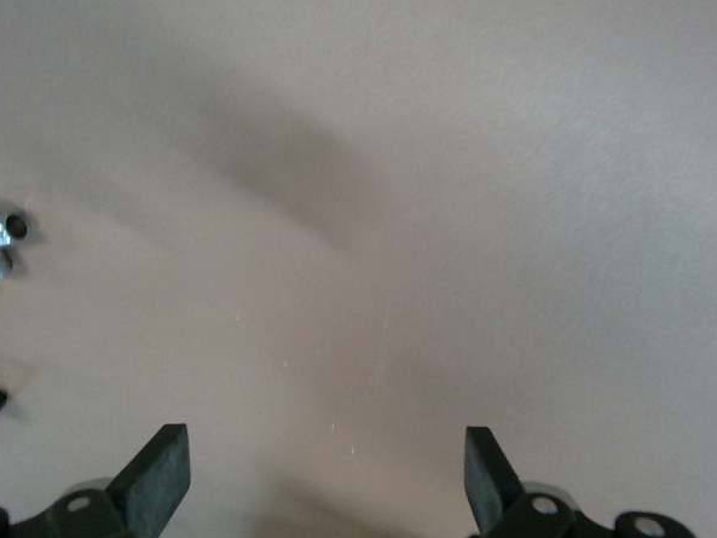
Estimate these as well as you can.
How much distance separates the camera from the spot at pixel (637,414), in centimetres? 29.8 centimetres
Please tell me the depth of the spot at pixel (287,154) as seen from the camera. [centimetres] 23.3 centimetres
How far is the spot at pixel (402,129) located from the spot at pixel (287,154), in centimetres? 5.8 centimetres
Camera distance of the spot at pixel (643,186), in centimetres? 23.2 centimetres
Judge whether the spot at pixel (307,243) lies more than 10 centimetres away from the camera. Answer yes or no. Yes
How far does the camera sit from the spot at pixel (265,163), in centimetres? 23.6 centimetres
